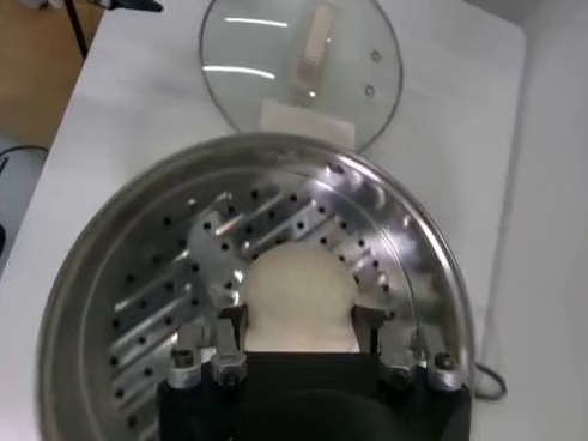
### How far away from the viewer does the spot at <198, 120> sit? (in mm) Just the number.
488

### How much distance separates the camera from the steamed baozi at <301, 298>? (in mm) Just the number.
237

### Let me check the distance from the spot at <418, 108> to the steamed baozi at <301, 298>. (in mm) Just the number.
418

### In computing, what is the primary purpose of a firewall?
Filtering network traffic

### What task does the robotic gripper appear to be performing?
Handling a bun in a steamer

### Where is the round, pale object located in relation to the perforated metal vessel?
Inside the vessel

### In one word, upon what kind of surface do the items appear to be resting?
Table

